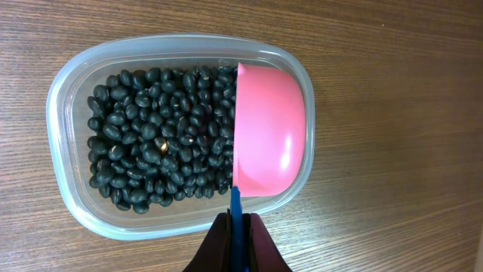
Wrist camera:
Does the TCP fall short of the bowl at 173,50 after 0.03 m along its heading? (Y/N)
Y
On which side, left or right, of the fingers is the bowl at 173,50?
left
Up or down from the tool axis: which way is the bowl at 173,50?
up
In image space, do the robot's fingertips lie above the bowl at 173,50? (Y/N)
N
